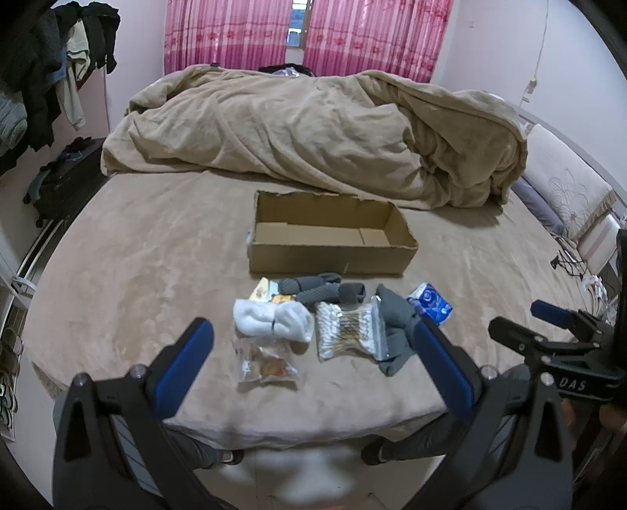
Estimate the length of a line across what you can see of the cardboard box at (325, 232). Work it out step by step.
True span ≈ 27.0 cm
Opposite edges: (252, 232), (411, 234)
Apparent span = sqrt((411 - 252)^2 + (234 - 232)^2) = 159 px
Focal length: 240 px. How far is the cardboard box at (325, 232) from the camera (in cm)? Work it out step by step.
Depth = focal length * true span / apparent span = 240 * 27.0 / 159 = 40.8 cm
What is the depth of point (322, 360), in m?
0.28
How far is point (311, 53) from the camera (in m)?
1.91
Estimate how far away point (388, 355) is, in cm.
28.0
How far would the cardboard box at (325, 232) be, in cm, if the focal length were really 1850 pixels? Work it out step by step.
Depth = focal length * true span / apparent span = 1850 * 27.0 / 159 = 314.2 cm
